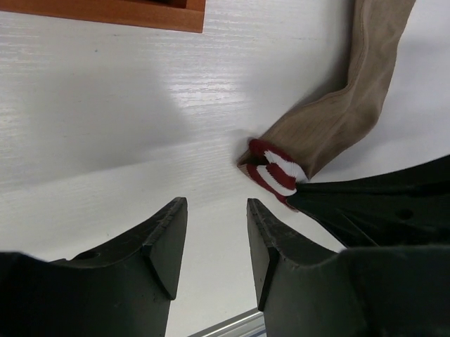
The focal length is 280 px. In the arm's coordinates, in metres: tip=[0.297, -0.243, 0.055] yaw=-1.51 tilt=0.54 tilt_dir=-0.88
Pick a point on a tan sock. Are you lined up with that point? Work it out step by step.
Tan sock: pixel (320, 129)
Going straight down, the gripper lands at: (189, 163)
Offset right in the picture: about 0.107 m
Offset up in the picture: about 0.004 m
Picture right, in the arm's axes = (cos(yaw), sin(yaw)) = (cos(-1.51), sin(-1.51)) = (0.061, -0.998)
Picture up, in the arm's axes = (-sin(yaw), cos(yaw)) = (0.998, 0.061)
Move = offset right * picture right + offset up * picture up = 0.107 * (0.061, -0.998) + 0.004 * (0.998, 0.061) = (0.011, -0.107) m
Goal = tip + move = (0.297, -0.243) + (0.011, -0.107) = (0.308, -0.350) m
Distance to move = sqrt(0.011^2 + (-0.107)^2) = 0.108 m
Lined up (within 0.02 m)? 0.108 >= 0.02, so no
